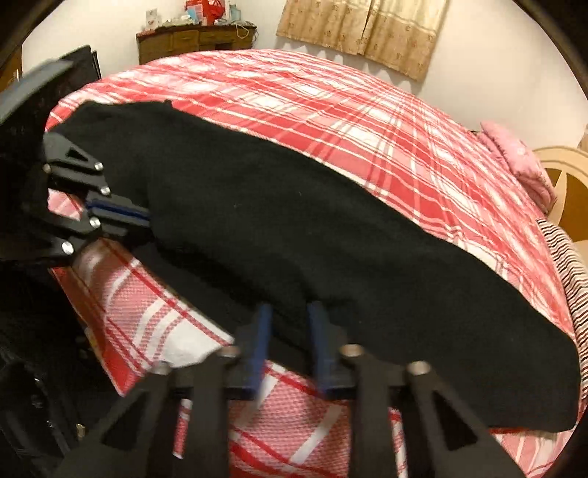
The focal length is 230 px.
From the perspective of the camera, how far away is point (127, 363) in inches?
3.99

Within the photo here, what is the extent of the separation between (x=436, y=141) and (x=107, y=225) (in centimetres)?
59.5

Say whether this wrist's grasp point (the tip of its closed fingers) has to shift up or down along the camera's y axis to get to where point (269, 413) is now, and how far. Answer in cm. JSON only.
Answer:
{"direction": "down", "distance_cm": 4.6}

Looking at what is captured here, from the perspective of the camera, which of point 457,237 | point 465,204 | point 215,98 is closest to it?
point 457,237

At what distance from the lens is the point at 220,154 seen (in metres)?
0.174

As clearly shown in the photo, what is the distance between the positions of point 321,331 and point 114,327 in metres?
0.132

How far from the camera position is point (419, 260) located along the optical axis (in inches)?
5.13

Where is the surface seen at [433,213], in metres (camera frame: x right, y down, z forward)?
(0.155, -0.041, 0.199)

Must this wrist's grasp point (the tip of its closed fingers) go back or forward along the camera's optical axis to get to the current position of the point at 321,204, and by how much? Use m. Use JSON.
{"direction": "forward", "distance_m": 0.021}

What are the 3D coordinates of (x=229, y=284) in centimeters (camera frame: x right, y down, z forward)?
(-3.3, 1.9, 12.8)

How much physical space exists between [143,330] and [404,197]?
0.251 meters

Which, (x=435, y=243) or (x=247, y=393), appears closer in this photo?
(x=247, y=393)

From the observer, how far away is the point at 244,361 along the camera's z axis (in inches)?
2.90

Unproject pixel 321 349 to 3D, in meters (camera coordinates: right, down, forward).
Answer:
(0.013, 0.038, 0.080)

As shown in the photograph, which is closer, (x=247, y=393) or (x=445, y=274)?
(x=247, y=393)

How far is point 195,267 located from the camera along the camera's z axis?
132mm

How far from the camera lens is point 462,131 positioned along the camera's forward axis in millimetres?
709

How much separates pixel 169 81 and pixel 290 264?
0.507m

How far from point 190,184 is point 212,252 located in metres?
0.063

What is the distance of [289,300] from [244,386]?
6.2 cm

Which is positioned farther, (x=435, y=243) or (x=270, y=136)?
(x=270, y=136)

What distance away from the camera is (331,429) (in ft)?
0.279

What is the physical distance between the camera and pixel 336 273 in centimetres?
12.6

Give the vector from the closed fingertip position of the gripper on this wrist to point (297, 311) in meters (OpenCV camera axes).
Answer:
(0.005, -0.004, -0.013)

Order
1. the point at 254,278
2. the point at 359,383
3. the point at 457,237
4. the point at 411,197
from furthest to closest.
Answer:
the point at 411,197, the point at 457,237, the point at 254,278, the point at 359,383

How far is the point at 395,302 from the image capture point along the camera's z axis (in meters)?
0.117

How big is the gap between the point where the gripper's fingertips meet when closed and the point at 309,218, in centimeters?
6.1
